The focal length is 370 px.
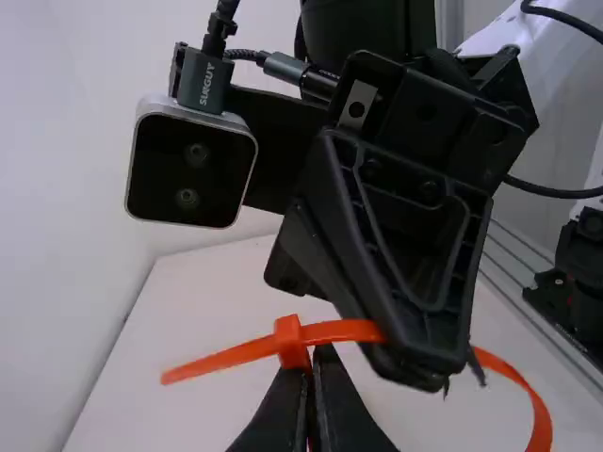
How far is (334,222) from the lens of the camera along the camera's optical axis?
0.10 meters

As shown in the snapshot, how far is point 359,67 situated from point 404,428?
42.8 centimetres

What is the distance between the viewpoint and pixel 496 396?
0.45 metres

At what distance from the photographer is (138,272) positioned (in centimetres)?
86.2

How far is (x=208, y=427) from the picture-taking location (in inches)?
18.80

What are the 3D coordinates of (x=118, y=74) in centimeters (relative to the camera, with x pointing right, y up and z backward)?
(-39.9, 32.2, -75.9)

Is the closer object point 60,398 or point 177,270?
point 60,398

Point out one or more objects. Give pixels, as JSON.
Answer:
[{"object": "cable tie", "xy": [332, 331]}]

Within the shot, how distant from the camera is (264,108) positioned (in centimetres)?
15.3

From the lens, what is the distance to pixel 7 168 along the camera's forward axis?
0.53 m

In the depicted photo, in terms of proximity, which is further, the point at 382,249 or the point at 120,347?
the point at 120,347

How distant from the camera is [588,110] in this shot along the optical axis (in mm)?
941

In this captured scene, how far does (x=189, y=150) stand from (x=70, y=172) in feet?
2.25

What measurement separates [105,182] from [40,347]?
0.41 meters

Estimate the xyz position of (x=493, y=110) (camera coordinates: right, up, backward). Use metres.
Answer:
(0.067, 0.043, -0.132)

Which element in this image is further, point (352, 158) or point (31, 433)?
point (31, 433)

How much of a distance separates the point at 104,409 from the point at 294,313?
0.32m

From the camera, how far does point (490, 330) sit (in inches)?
21.30
